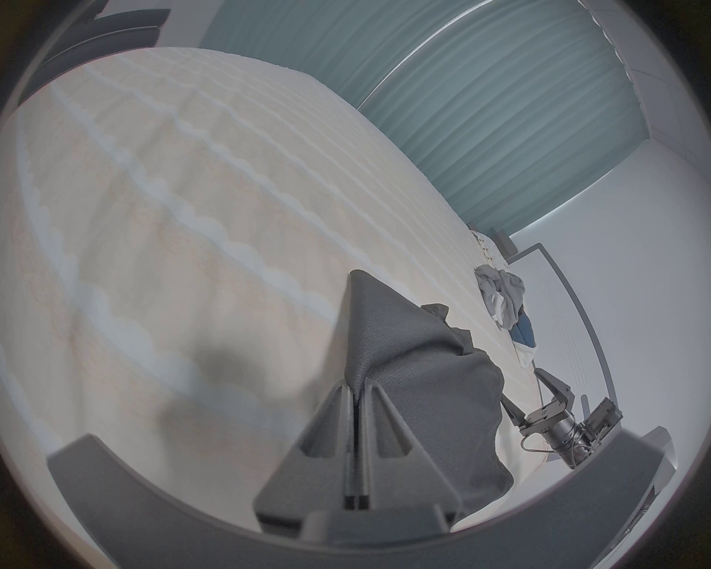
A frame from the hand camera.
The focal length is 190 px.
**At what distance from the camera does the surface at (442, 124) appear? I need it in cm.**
103.1

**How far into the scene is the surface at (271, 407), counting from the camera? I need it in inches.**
3.2

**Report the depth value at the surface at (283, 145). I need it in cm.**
19.4

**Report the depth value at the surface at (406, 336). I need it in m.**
0.138

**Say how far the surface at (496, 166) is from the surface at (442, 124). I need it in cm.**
54.1

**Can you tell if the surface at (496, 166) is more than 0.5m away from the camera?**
Yes.

